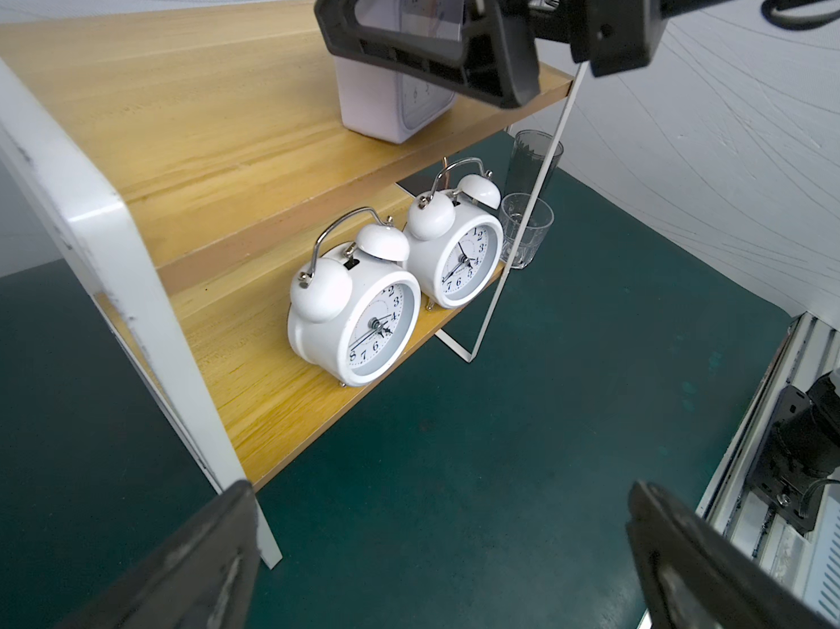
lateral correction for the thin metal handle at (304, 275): left
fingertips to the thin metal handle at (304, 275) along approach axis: 0.125 metres
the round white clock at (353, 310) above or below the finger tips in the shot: above
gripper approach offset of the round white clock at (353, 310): 0.127 metres
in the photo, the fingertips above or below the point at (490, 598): above
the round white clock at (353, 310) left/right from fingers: 0.054 metres to the left
